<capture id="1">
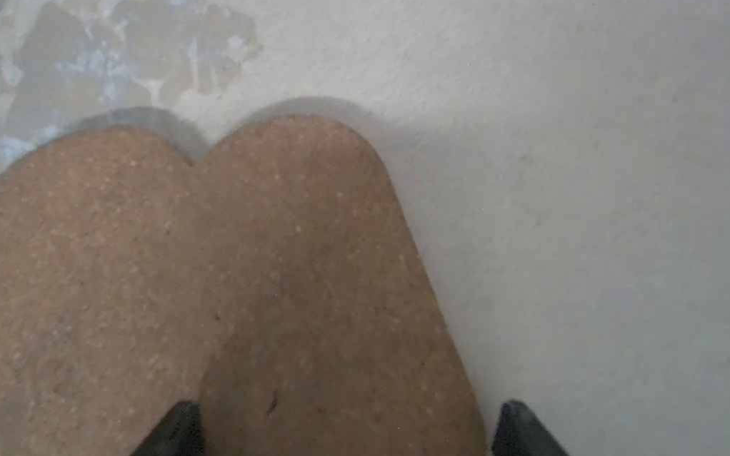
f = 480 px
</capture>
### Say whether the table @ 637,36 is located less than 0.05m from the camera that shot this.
No.

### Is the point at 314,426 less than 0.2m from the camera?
Yes.

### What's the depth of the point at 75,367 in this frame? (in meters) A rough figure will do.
About 0.10m.

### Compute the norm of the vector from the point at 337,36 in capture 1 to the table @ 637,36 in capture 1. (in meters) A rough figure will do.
About 0.07m.

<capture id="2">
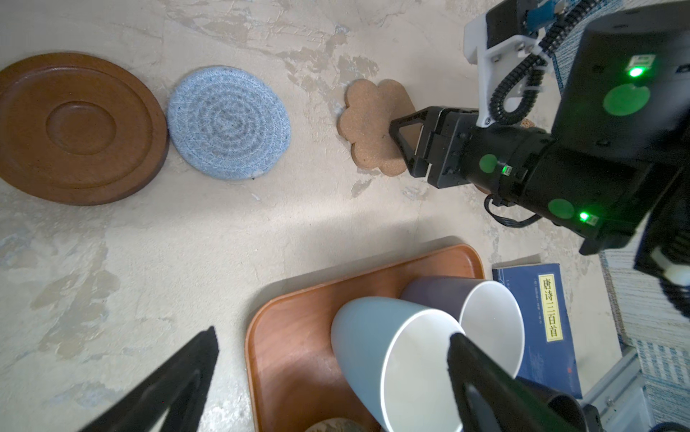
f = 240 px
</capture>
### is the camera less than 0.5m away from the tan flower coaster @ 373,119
Yes.

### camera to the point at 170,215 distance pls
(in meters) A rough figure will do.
About 0.21m.

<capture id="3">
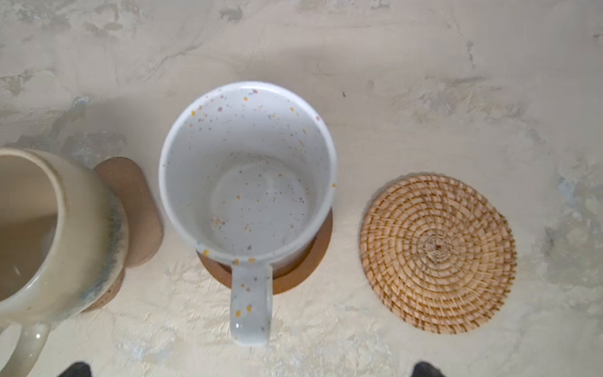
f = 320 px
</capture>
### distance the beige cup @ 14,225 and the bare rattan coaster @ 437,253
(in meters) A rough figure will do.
About 0.30m.

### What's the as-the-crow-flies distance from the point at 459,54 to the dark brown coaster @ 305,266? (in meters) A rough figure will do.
About 0.22m.

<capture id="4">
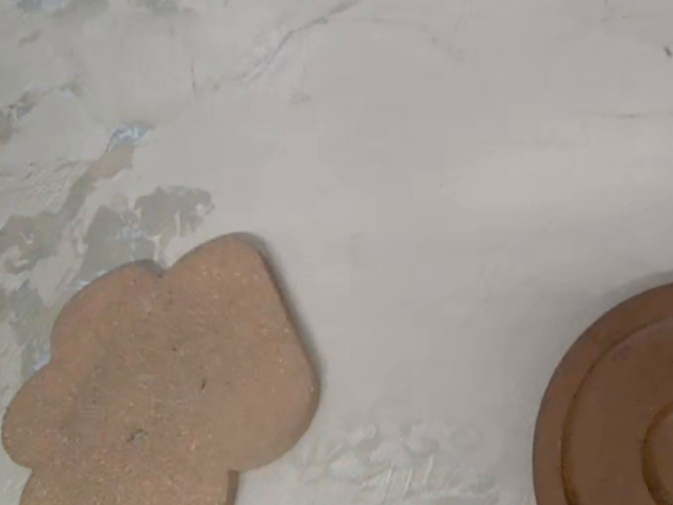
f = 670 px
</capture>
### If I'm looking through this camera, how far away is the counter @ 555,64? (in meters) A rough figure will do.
About 0.27m.

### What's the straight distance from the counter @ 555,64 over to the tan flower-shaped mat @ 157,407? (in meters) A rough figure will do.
About 0.20m.

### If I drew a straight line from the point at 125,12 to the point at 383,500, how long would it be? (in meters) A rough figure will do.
About 0.27m.

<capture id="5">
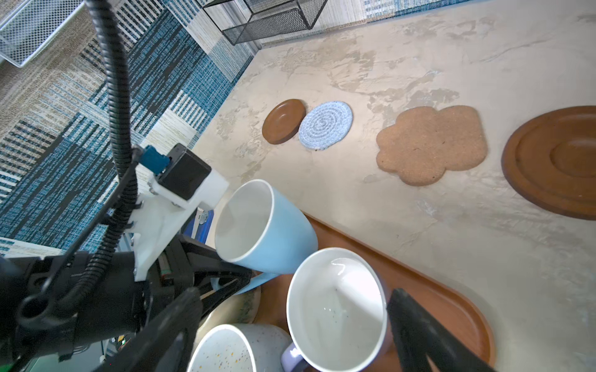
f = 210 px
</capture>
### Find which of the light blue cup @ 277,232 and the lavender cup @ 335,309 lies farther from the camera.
The lavender cup.

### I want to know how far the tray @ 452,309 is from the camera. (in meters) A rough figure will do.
About 0.20m.

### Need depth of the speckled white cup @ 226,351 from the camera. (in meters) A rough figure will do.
About 0.23m.

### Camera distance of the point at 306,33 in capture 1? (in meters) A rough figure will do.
About 0.11m.

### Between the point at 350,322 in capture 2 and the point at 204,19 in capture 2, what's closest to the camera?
The point at 350,322 in capture 2.

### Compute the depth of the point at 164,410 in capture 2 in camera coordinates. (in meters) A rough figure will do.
About 0.06m.

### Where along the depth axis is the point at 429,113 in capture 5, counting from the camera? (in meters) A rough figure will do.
About 0.29m.

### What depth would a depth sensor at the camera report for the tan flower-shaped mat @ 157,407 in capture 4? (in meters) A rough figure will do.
About 0.26m.

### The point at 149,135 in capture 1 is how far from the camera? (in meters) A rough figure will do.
About 0.11m.

